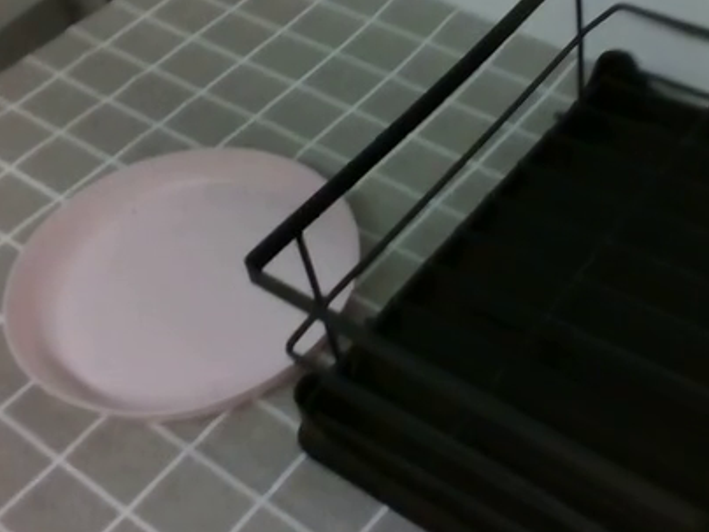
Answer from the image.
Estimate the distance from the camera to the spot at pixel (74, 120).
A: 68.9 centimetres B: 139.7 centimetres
A
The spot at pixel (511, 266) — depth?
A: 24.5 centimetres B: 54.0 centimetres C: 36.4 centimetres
B
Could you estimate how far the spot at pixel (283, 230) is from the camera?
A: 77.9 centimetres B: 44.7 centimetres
B
